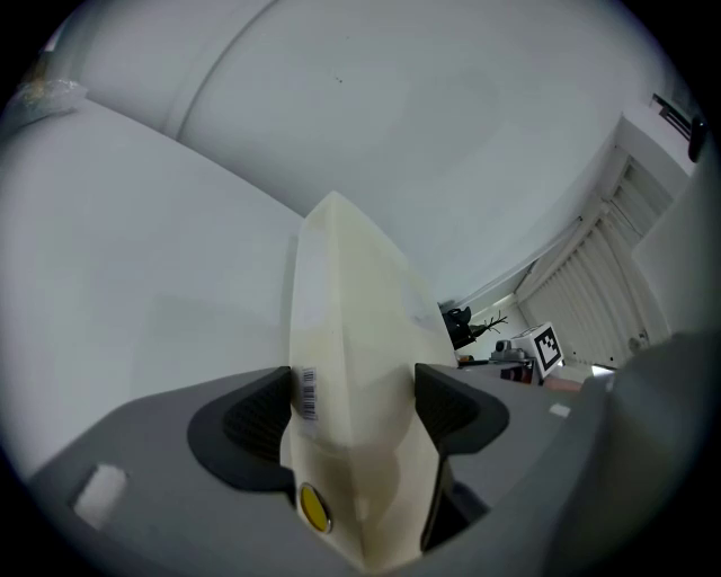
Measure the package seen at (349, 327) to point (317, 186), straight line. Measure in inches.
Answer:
12.9 inches
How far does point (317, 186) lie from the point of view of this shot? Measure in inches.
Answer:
12.1 inches
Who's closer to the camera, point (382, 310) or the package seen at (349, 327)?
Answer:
the package seen at (349, 327)
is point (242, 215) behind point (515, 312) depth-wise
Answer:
nope
